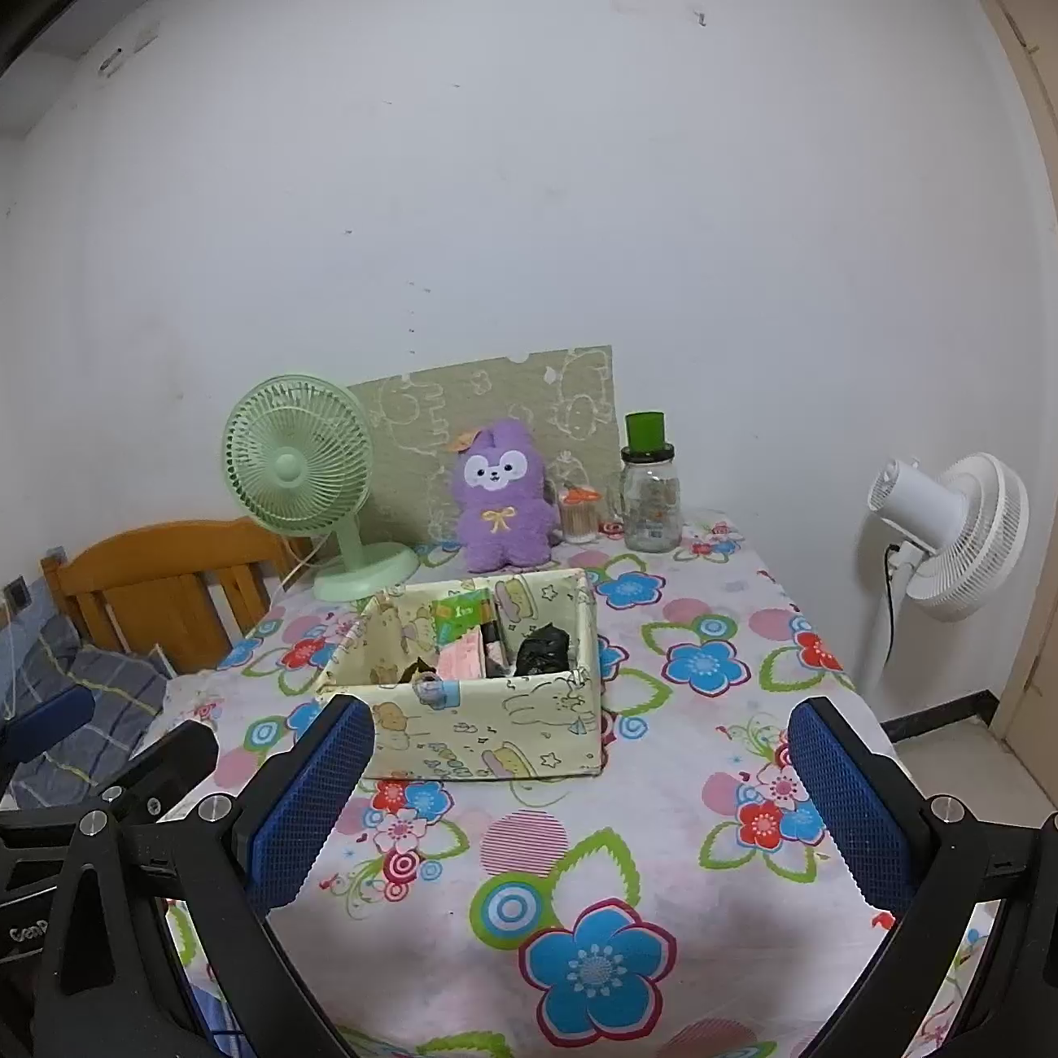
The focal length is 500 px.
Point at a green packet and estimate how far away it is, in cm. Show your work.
Location: (463, 611)
Edges: (434, 625), (494, 606)
Span in the image = sqrt((494 - 434)^2 + (625 - 606)^2) = 63 px
Actual span: about 5.5 cm
Depth = focal length * actual span / span in the image = 500 * 5.5 / 63 = 43.7 cm
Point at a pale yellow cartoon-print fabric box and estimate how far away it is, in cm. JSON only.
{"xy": [518, 725], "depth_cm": 31.8}
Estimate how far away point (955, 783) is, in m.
0.94
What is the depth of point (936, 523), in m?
0.63
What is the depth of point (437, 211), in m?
0.61
